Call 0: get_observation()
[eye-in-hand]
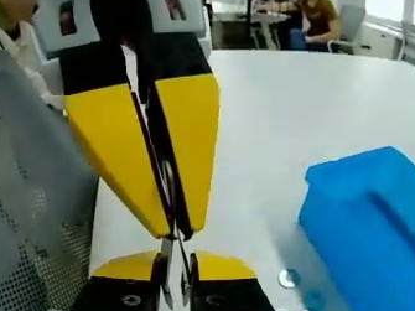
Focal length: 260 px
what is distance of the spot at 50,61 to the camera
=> ~7.3 cm
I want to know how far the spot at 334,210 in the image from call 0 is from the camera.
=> ~15.9 cm
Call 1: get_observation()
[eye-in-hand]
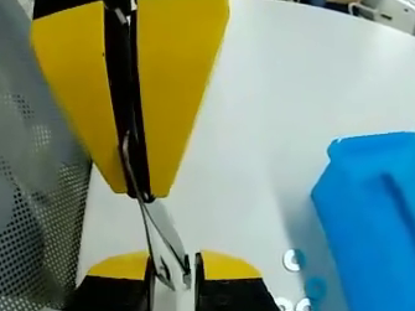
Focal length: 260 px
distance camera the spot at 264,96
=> ~27.8 cm
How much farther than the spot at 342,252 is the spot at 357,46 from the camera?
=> ~29.7 cm
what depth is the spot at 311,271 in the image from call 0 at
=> ~17.3 cm
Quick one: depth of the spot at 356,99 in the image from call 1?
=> ~30.4 cm
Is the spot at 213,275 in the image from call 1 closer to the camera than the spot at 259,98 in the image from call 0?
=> yes
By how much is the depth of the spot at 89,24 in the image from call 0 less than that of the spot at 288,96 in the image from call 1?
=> 20.5 cm
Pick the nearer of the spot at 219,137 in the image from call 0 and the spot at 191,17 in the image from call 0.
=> the spot at 191,17 in the image from call 0
